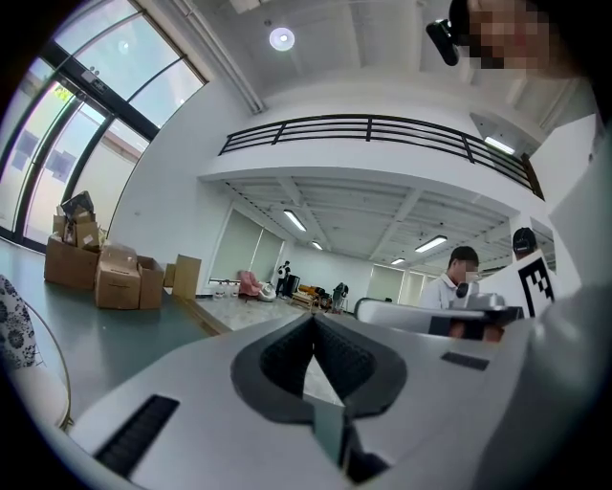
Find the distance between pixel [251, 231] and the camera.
about 4.508 m
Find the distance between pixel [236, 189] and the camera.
about 3.322 m
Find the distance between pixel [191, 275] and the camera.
about 2.616 m
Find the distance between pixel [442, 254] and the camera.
about 3.289 m
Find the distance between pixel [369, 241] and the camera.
about 4.207 m
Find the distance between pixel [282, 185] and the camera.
about 2.221 m
